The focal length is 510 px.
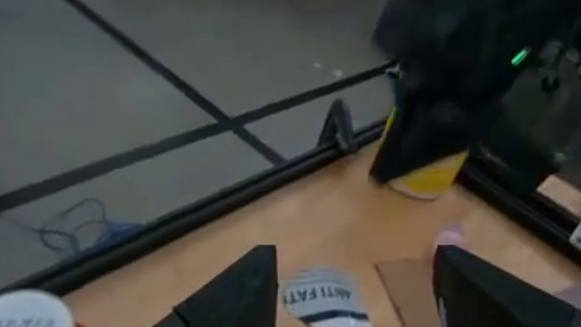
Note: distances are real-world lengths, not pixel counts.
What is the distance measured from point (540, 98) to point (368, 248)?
10.642 ft

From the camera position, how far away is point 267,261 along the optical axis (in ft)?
0.316

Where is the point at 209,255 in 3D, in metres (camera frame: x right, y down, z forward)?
(-0.077, 0.088, 0.490)

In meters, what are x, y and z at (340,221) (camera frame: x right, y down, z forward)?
(0.057, 0.066, 0.577)

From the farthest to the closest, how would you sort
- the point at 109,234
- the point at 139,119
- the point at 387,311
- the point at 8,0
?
the point at 8,0, the point at 139,119, the point at 109,234, the point at 387,311

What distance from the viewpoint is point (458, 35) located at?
0.316 meters

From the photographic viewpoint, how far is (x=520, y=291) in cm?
7.9

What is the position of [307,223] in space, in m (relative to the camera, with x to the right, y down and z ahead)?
(0.019, 0.066, 0.561)

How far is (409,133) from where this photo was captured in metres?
0.378

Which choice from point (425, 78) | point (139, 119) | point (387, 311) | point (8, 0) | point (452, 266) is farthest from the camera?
point (8, 0)

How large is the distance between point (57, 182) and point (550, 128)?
8.749 ft

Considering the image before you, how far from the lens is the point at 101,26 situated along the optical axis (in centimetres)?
265.7

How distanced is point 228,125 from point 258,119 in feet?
0.519

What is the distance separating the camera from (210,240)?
505mm

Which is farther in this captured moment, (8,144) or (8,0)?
(8,0)

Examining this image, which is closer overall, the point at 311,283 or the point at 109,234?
the point at 311,283

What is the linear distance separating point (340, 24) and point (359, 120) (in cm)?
119.0

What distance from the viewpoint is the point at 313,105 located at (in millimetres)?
2568

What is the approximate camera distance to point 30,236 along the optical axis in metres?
1.523

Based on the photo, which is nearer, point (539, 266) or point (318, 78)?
point (539, 266)

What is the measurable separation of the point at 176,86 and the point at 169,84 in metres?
0.030

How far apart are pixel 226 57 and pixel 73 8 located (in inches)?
32.50

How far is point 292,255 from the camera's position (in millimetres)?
519
